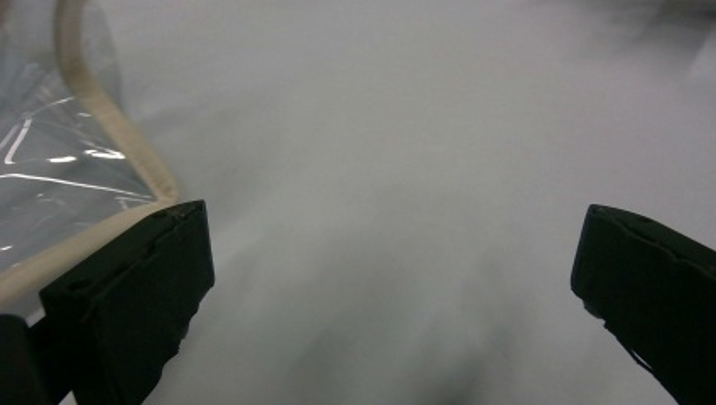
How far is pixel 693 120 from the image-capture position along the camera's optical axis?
21.3 cm

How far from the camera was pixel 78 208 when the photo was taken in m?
0.156

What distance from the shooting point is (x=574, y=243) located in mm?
157

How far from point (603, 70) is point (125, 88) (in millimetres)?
307

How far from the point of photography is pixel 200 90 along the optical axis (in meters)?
0.220

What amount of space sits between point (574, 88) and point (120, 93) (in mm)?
278

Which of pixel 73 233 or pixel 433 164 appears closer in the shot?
pixel 73 233

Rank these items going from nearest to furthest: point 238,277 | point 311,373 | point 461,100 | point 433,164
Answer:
point 311,373 < point 238,277 < point 433,164 < point 461,100

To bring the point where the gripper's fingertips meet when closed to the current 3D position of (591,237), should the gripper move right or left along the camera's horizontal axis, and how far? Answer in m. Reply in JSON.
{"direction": "right", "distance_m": 0.043}

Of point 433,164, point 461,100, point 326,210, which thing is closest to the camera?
point 326,210

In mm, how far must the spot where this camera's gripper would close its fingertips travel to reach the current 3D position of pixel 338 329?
44

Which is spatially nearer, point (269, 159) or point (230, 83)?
point (269, 159)

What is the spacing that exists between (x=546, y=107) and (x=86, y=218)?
244 mm

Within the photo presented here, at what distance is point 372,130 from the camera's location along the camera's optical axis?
200 mm

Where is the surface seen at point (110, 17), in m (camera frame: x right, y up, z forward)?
(-0.188, 0.141, 0.276)

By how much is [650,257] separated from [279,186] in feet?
0.458

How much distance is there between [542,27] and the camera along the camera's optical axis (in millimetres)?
282

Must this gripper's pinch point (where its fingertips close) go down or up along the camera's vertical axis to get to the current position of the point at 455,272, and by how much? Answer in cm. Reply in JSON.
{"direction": "down", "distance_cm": 2.0}

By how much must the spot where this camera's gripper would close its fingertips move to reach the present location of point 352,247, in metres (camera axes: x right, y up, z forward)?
(-0.012, -0.011, 0.039)

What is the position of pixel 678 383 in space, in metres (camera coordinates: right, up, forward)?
(0.057, -0.032, 0.065)

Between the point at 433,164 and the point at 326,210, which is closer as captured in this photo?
the point at 326,210

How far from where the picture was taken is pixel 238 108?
0.209 meters

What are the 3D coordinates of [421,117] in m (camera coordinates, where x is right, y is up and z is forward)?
(0.036, 0.049, 0.208)

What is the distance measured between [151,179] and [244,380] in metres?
0.097

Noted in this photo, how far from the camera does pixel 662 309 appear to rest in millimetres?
67

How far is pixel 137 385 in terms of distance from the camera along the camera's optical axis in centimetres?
6.3

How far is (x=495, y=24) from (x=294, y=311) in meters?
0.267
